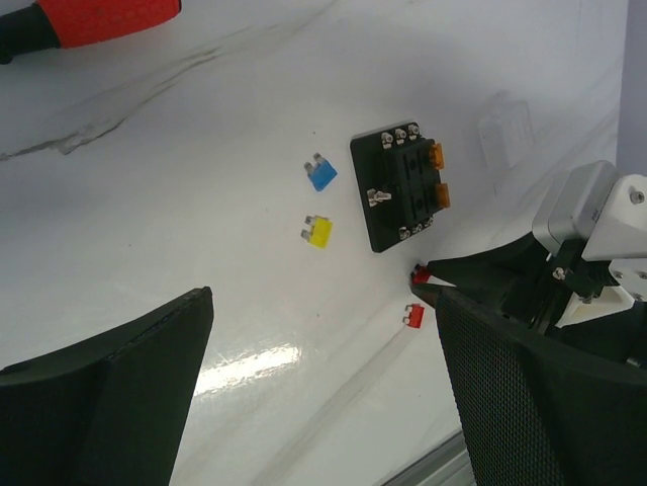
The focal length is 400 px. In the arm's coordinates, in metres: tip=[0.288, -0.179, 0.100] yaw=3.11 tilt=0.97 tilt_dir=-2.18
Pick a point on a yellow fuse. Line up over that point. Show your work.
Yellow fuse: pixel (319, 233)
Spot straight below the gripper: (210, 261)
Gap right in the picture: about 0.075 m
Gap up in the picture: about 0.012 m
Picture right, in the arm's axes = (cos(yaw), sin(yaw)) = (cos(3.11), sin(3.11)) = (-1.000, 0.032)
Picture up, in the arm's axes = (-sin(yaw), cos(yaw)) = (-0.032, -1.000)
Move = gap right * picture right + gap up * picture up = 0.075 * (-1.000, 0.032) + 0.012 * (-0.032, -1.000) = (-0.075, -0.010) m
Goal = tip + move = (0.288, -0.179) + (-0.075, -0.010) = (0.213, -0.189) m
Length of the move = sqrt((-0.075)^2 + (-0.010)^2) = 0.076 m
Lined up to begin with (within 0.02 m)? 0.076 >= 0.02, so no
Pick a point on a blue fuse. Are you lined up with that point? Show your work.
Blue fuse: pixel (321, 174)
Spot straight below the gripper: (210, 261)
Gap right in the picture: about 0.077 m
Gap up in the picture: about 0.050 m
Picture right, in the arm's axes = (cos(yaw), sin(yaw)) = (cos(3.11), sin(3.11)) = (-1.000, 0.032)
Picture up, in the arm's axes = (-sin(yaw), cos(yaw)) = (-0.032, -1.000)
Move = gap right * picture right + gap up * picture up = 0.077 * (-1.000, 0.032) + 0.050 * (-0.032, -1.000) = (-0.079, -0.048) m
Goal = tip + move = (0.288, -0.179) + (-0.079, -0.048) = (0.209, -0.227) m
Length of the move = sqrt((-0.079)^2 + (-0.048)^2) = 0.092 m
Lined up (within 0.02 m)? 0.092 >= 0.02, so no
